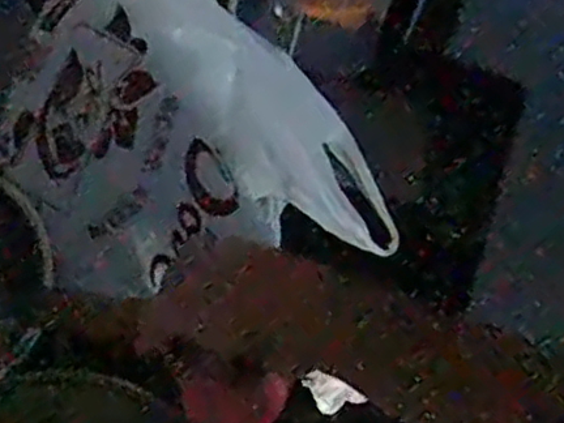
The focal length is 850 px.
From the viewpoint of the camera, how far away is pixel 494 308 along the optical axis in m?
0.773

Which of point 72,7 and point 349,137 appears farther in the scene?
point 349,137

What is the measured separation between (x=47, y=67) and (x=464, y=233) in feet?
1.339

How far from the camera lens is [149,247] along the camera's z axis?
735mm

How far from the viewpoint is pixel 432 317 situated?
81.1 cm

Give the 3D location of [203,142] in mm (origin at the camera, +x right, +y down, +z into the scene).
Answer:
(-71, -61, 755)

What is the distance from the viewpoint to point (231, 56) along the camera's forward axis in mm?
776

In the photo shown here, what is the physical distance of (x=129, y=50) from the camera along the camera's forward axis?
0.736m

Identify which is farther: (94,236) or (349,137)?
(349,137)

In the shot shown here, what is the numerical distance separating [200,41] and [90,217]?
0.189m

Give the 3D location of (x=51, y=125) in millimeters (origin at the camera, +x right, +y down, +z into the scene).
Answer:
(-202, -75, 725)

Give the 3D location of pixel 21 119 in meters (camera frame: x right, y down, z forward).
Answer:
(-0.231, -0.082, 0.731)

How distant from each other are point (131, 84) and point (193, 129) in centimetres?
6.9

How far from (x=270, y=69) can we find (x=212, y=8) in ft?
0.259

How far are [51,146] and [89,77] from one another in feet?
0.228

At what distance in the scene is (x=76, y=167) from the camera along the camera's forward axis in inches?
28.54

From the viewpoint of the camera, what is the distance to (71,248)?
0.732 metres

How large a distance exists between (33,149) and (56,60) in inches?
3.27

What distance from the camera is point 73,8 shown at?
29.09 inches

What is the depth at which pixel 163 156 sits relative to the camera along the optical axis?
0.734 m

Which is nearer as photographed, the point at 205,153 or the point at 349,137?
the point at 205,153
